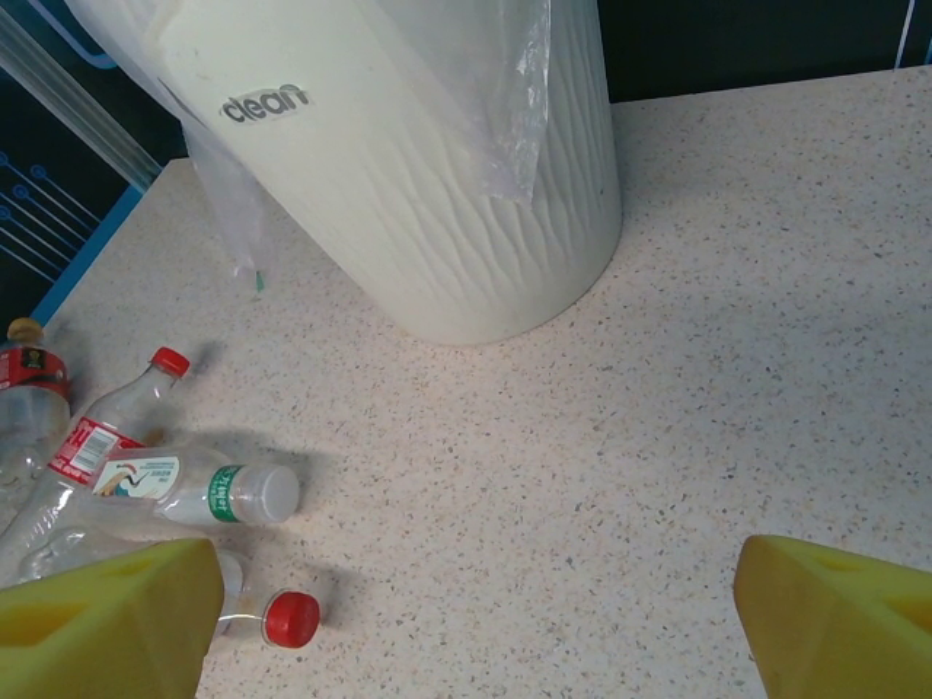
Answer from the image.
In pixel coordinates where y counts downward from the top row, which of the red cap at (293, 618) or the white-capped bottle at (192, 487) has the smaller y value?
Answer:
the white-capped bottle
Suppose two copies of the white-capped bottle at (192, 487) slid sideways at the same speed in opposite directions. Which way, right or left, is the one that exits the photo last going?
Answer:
right
